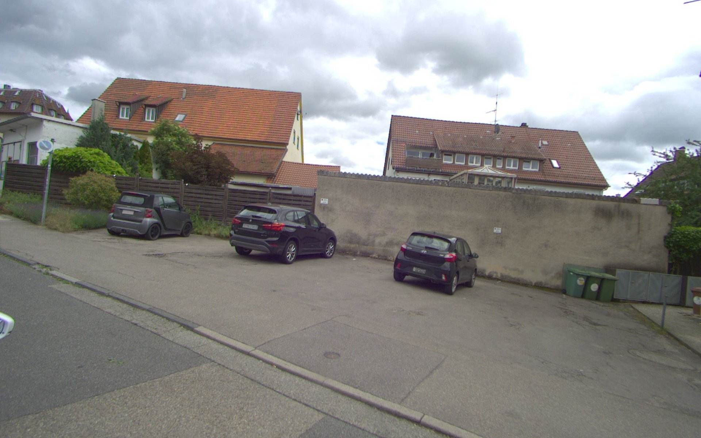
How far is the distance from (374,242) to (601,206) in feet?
31.7

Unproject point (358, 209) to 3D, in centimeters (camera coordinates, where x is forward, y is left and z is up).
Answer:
(1509, -27, 79)

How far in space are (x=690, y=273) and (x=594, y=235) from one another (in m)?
4.33

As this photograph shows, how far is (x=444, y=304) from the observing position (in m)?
8.07

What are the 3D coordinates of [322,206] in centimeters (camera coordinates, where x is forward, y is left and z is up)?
(1510, 122, 90)

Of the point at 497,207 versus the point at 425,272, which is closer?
the point at 425,272

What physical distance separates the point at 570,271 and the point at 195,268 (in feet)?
45.7

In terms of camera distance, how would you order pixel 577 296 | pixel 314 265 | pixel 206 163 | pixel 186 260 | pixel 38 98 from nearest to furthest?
pixel 186 260 → pixel 314 265 → pixel 577 296 → pixel 206 163 → pixel 38 98

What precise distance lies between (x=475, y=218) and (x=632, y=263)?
22.5 feet

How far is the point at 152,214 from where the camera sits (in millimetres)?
11809

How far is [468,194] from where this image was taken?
15.1 meters

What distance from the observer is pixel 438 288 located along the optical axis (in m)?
10.1

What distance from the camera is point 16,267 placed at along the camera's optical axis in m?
6.60

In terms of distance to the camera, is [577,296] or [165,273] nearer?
[165,273]

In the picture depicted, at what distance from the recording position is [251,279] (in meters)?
7.85

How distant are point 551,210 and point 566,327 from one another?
8.47m

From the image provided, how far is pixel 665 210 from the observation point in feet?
49.8

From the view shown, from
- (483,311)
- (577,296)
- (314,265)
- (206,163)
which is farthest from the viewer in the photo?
(206,163)

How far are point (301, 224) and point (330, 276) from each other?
2094 mm

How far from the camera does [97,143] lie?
18877 millimetres

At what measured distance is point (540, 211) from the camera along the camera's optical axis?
15.1m

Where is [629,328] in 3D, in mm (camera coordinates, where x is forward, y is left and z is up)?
(9562, -7359, -2547)
